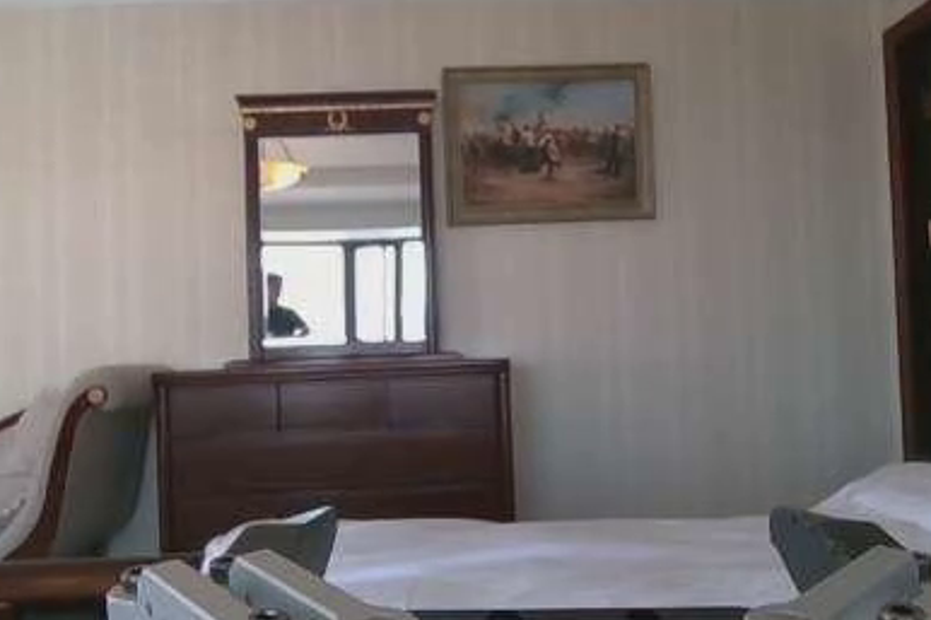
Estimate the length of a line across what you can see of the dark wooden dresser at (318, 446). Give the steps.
Physical size: about 112.6 cm
Endpoints: (159, 462), (509, 429)
Size in the image = sqrt((509 - 159)^2 + (462 - 429)^2) = 352 px
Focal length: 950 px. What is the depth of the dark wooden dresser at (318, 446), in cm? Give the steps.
Distance from the camera = focal length * physical size / size in the image = 950 * 112.6 / 352 = 303.9 cm
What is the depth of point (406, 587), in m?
1.18
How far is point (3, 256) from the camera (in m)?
3.46
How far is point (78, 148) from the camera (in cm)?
350.0
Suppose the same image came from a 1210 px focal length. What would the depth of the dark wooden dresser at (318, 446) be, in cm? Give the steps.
Distance from the camera = focal length * physical size / size in the image = 1210 * 112.6 / 352 = 387.1 cm
